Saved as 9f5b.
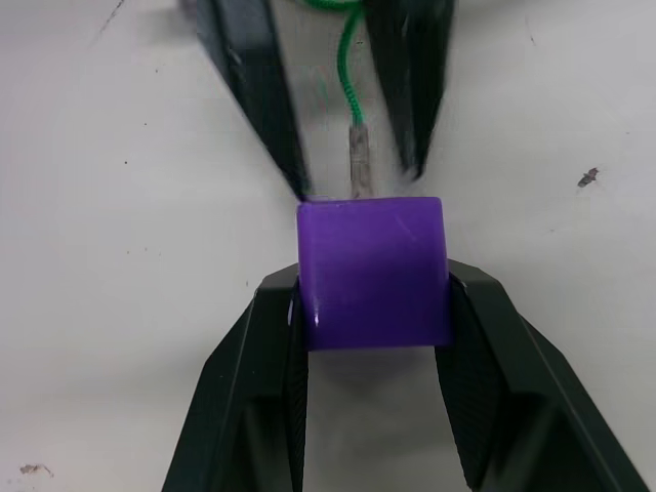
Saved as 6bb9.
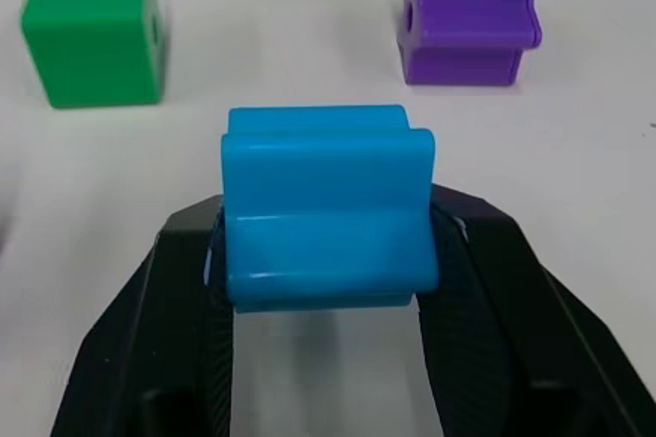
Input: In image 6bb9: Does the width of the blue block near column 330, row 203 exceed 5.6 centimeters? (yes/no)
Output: no
